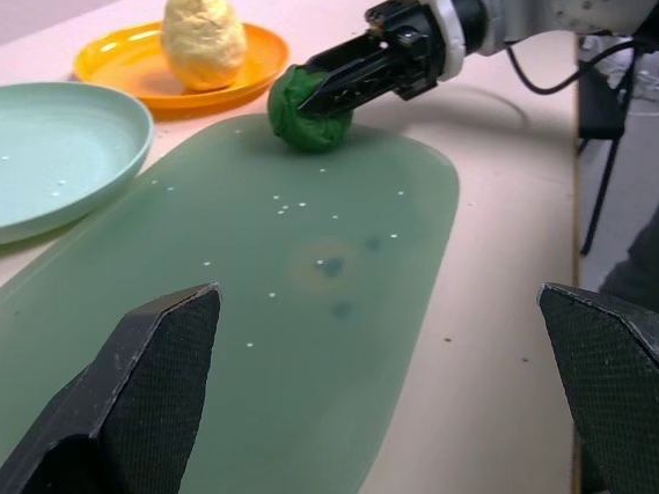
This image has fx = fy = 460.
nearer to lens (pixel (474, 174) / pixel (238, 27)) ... Pixel (474, 174)
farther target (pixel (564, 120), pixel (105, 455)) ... Pixel (564, 120)
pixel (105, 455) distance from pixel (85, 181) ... 293 mm
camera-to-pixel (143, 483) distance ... 64 mm
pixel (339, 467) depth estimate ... 172 mm
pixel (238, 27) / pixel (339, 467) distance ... 360 mm
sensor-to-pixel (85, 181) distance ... 308 mm
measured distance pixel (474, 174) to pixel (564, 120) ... 131 mm
